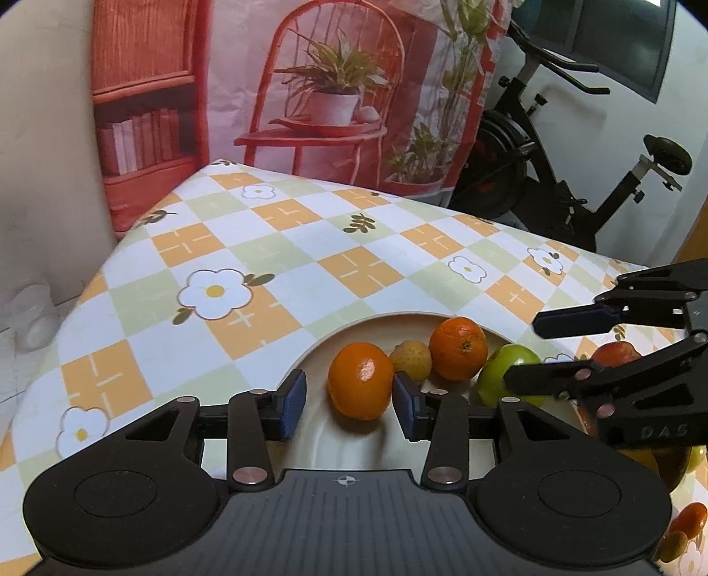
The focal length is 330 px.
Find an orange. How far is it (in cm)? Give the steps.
Location: (361, 381)
Edges: (354, 419), (365, 342)
Span in pixels = √((365 − 354)² + (419 − 342)²) = 78 px
Physical span ≈ 4.2 cm
Distance = focal length × physical span / span in pixels = 330 × 4.2 / 78 = 17.8 cm
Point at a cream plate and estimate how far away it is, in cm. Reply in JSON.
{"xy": [381, 321], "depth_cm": 20.8}
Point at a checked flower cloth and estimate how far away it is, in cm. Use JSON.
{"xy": [275, 266], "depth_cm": 26.9}
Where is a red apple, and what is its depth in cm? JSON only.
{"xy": [617, 355], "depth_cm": 19.0}
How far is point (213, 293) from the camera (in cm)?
23.4
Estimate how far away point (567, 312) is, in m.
0.168
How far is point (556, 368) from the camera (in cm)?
13.4
